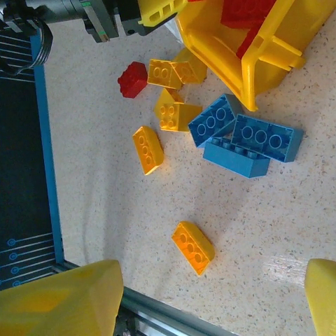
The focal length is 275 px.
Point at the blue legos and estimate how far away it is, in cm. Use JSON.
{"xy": [250, 140], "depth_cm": 27.2}
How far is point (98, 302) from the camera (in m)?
0.075
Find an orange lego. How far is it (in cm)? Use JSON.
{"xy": [192, 247], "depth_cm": 33.9}
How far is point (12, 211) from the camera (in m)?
0.714
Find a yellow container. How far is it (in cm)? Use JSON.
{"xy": [265, 49], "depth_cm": 19.7}
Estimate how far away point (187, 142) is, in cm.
35.8
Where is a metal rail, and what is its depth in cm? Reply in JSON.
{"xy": [158, 315], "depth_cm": 43.9}
